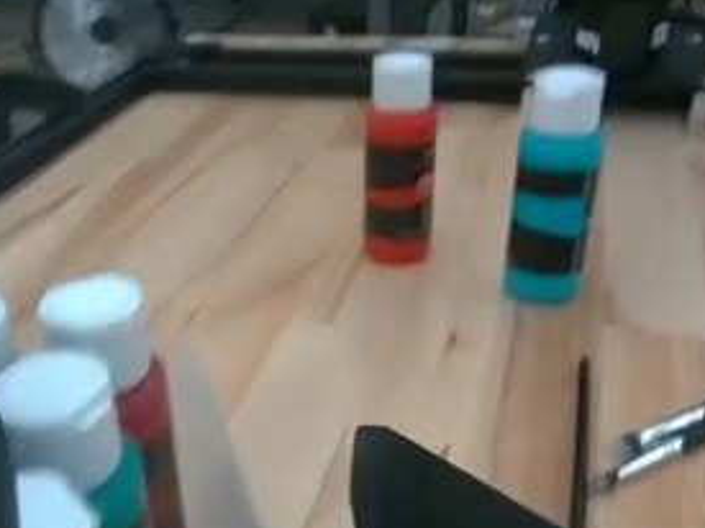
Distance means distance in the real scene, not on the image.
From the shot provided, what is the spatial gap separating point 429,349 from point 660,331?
0.097m

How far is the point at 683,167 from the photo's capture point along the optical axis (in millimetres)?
533

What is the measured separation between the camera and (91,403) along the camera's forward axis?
16.5cm

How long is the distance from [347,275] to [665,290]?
0.143 m

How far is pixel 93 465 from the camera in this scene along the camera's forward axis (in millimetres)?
166

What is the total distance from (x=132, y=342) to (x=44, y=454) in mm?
45

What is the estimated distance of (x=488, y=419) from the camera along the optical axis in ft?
1.058

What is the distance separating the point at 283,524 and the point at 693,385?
6.74 inches

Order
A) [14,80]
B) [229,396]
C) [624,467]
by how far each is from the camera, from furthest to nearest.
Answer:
[14,80]
[229,396]
[624,467]

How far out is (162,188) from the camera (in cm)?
52.1

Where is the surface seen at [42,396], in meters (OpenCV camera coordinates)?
(-0.065, 0.028, 0.165)

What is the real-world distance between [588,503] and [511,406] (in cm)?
5.4

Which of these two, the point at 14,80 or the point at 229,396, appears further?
the point at 14,80

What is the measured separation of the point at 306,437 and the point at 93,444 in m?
0.153

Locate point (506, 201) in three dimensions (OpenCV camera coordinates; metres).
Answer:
(0.083, -0.034, 0.496)

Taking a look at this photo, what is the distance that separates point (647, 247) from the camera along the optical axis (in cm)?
44.4

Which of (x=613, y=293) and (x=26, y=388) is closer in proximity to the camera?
(x=26, y=388)

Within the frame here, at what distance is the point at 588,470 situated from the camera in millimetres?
298

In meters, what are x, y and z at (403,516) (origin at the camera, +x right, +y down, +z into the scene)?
(0.005, 0.026, 0.087)

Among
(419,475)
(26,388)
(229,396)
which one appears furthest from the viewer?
(229,396)

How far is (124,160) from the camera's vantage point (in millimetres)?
564

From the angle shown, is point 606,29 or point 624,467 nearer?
point 624,467

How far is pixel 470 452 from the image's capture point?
1.003ft
